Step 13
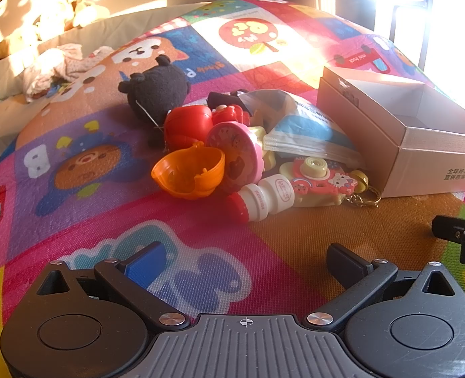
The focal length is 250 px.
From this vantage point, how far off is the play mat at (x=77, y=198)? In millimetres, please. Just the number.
197
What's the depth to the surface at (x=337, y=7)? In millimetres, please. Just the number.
871
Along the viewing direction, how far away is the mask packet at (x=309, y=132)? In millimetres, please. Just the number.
192
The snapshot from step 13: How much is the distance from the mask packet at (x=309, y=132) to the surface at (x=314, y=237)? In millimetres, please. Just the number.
84
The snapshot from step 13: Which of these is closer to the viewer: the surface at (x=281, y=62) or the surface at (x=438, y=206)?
surface at (x=438, y=206)
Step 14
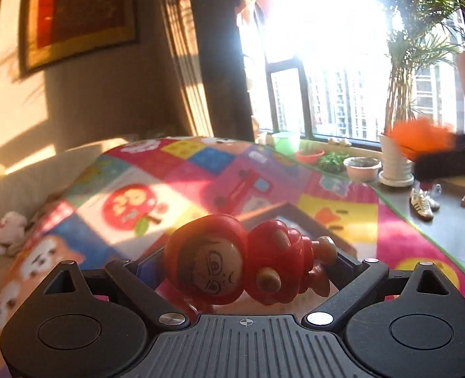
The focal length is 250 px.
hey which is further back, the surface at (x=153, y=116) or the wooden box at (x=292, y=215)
surface at (x=153, y=116)
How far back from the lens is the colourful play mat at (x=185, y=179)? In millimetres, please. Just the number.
593
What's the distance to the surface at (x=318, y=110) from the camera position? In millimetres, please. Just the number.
2867
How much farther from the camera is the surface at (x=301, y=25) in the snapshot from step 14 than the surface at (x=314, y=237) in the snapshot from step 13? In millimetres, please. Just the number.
2246
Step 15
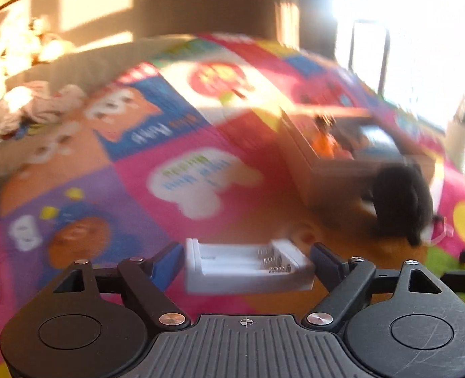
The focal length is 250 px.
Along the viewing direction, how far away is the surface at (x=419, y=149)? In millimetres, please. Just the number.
294
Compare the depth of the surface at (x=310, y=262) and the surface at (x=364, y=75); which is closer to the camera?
surface at (x=310, y=262)
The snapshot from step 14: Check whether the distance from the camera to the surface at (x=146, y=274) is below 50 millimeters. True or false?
False
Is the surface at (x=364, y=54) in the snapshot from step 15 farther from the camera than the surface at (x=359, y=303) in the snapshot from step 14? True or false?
True
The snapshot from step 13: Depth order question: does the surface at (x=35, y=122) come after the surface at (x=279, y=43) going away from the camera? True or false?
False
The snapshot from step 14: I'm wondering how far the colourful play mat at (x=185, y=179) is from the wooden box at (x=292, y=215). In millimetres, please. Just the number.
283
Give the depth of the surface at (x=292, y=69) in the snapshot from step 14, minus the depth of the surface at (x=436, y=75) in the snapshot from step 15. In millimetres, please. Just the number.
1113
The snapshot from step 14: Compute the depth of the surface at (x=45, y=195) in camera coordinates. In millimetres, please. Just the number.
936
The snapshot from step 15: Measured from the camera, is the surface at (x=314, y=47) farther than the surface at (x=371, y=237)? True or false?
True
